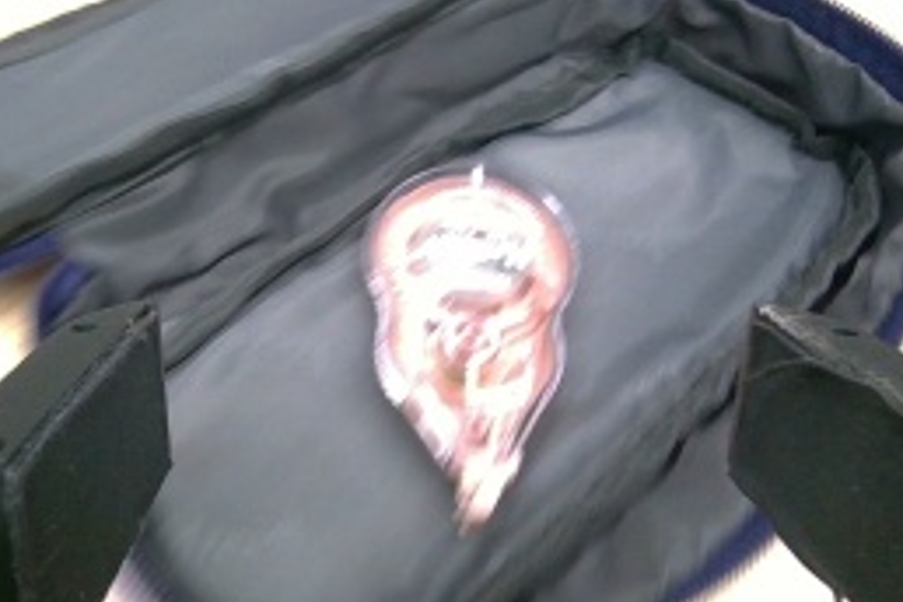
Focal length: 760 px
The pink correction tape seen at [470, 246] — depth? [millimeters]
Approx. 196 millimeters
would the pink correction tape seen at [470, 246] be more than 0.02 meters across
Yes
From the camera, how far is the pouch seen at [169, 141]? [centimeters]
Approx. 17.5 centimeters
